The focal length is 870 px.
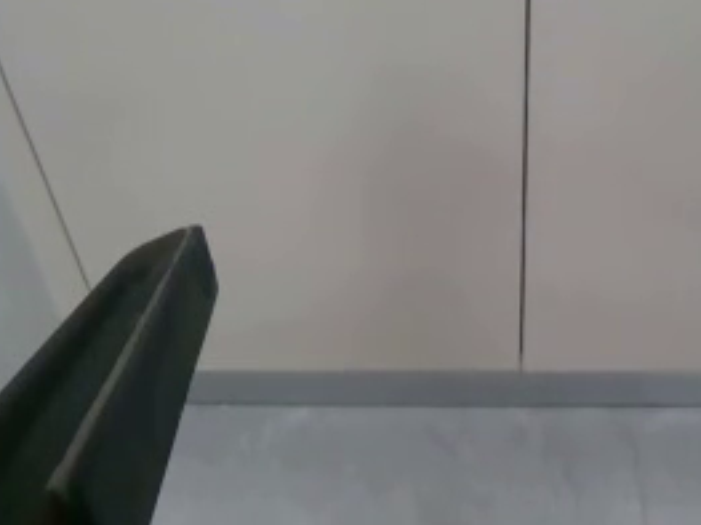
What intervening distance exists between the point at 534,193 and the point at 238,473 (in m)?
0.480

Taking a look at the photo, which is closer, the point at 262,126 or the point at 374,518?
the point at 262,126

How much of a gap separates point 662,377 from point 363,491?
35.8 cm

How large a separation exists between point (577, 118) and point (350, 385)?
459 millimetres

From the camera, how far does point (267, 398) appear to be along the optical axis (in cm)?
104.6

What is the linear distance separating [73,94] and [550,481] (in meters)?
0.604

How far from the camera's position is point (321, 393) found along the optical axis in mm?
1027

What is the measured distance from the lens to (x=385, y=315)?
0.853 metres

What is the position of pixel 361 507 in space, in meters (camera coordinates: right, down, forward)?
(0.014, 0.263, 0.929)

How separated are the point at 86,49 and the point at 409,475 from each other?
0.543m

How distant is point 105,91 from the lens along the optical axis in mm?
721

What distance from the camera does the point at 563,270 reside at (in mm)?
788

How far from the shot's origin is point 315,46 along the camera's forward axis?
67.1cm

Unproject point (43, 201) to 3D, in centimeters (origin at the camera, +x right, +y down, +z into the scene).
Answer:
(-26.5, -5.3, 80.3)

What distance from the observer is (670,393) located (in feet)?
3.136

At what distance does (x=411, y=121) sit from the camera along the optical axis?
0.704 meters

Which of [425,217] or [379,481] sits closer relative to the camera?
[425,217]

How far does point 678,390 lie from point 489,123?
0.451m

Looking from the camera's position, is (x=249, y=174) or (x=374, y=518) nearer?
(x=249, y=174)

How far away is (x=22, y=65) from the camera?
2.343 feet

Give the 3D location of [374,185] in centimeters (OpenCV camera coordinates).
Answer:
(2.3, -6.7, 75.1)
